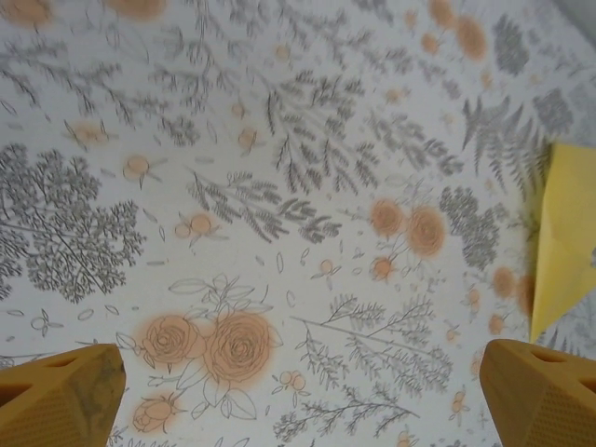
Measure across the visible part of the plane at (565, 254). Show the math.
Real size ≈ 17.1 cm
Endpoints: (562, 316), (573, 145)
Size in the image = √((573 - 562)² + (316 - 145)²) = 171 px
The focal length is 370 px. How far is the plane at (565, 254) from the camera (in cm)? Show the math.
Distance from the camera = focal length × real size / size in the image = 370 × 17.1 / 171 = 37.0 cm
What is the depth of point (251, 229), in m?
0.231
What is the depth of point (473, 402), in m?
0.308
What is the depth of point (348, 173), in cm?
26.7
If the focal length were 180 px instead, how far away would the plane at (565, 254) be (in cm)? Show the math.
Distance from the camera = focal length × real size / size in the image = 180 × 17.1 / 171 = 18.0 cm
